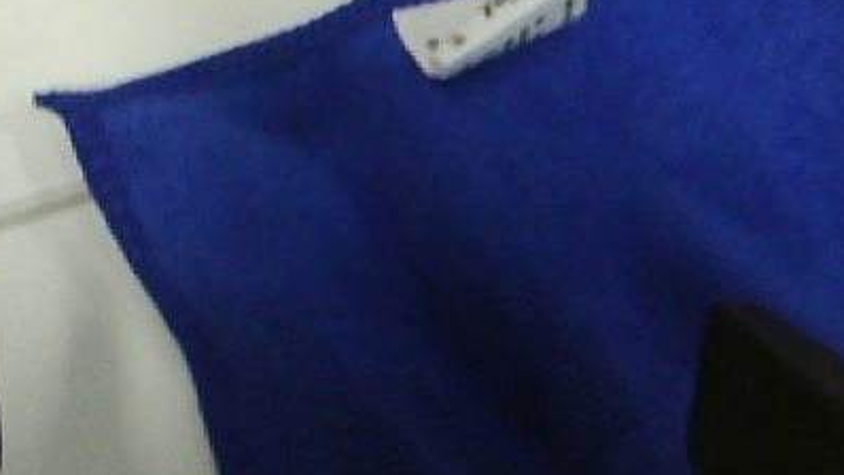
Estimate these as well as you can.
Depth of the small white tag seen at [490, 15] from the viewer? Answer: ~17.6cm
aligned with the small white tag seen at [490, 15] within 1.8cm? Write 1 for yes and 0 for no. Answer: 0
